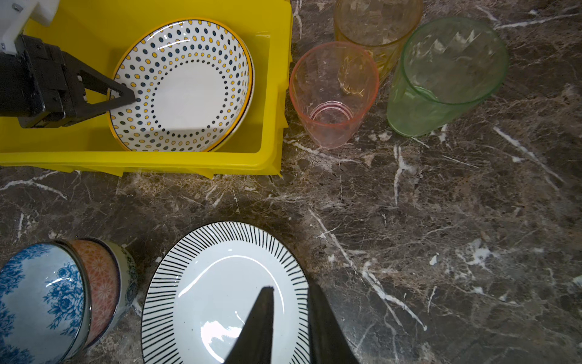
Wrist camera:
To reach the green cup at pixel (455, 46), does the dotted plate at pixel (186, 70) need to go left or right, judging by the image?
Right.
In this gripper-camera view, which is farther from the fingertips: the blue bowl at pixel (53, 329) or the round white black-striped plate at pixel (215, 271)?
The blue bowl.
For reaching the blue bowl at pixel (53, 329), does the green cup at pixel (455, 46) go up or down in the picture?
Down.
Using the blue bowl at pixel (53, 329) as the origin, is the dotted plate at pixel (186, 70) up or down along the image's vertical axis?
Up.
